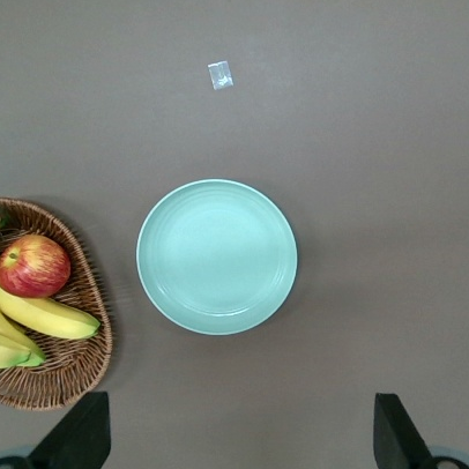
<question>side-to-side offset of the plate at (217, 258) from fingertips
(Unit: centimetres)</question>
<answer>Left: 5.9 centimetres</answer>
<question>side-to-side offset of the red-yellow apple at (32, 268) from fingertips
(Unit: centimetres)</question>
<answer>Left: 25.9 centimetres</answer>
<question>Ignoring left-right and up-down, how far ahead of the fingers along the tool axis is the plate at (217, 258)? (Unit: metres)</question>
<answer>~0.412 metres</answer>
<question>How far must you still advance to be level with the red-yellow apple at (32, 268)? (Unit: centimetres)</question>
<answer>~33.8 centimetres</answer>
